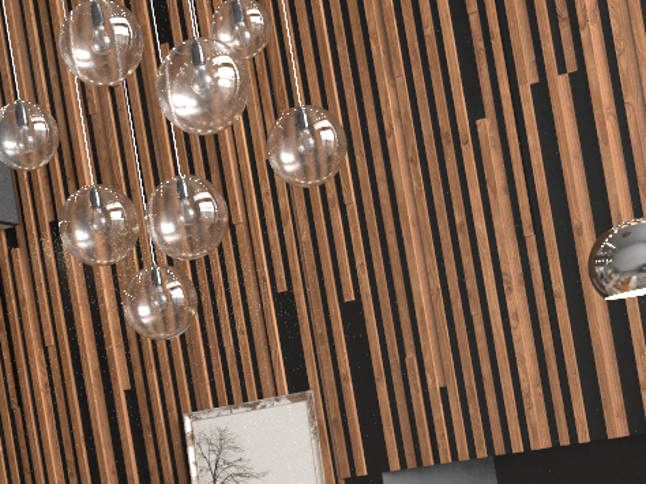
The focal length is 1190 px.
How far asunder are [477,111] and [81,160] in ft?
6.92

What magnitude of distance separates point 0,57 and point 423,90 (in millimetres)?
2411

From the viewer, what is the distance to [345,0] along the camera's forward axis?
596cm

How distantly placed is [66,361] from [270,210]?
1.41m

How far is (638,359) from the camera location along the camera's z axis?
5260mm

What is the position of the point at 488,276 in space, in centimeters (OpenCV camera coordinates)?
(75, 16, 555)

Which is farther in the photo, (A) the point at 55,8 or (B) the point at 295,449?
(A) the point at 55,8

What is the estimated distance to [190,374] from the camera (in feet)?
20.0

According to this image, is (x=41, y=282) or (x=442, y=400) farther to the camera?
(x=41, y=282)

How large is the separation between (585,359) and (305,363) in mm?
1327

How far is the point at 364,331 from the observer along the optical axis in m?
5.77

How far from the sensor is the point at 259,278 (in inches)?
235

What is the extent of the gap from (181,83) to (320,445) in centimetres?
312

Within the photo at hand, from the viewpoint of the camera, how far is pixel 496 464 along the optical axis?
5.92 m

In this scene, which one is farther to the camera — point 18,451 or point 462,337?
point 18,451

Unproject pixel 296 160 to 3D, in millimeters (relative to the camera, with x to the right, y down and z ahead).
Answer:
(-80, -232, 3568)

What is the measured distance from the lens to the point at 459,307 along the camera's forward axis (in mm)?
5597

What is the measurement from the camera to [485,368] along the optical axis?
18.1 ft

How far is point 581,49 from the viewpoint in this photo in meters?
5.53

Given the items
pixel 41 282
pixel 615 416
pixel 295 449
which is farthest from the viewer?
pixel 41 282

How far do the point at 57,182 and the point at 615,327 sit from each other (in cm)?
300

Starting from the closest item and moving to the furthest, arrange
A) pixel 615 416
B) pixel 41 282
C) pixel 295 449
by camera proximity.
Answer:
pixel 615 416
pixel 295 449
pixel 41 282

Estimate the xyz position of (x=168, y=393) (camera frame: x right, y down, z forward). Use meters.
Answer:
(-0.80, 0.78, 6.10)
